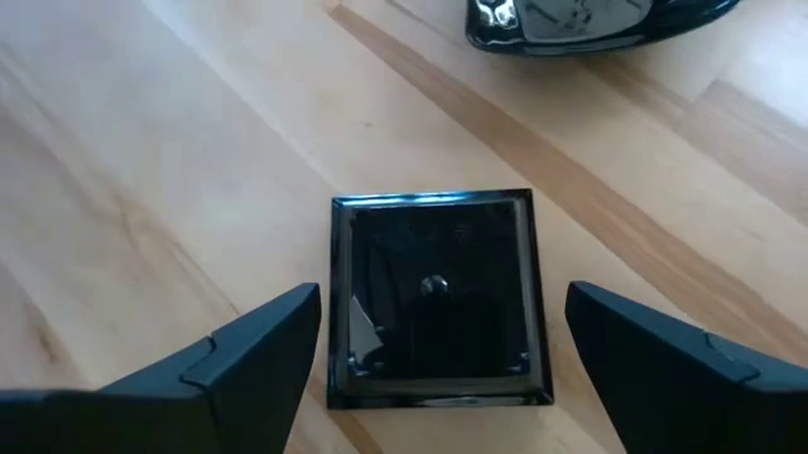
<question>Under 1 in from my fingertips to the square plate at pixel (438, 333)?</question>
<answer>yes</answer>
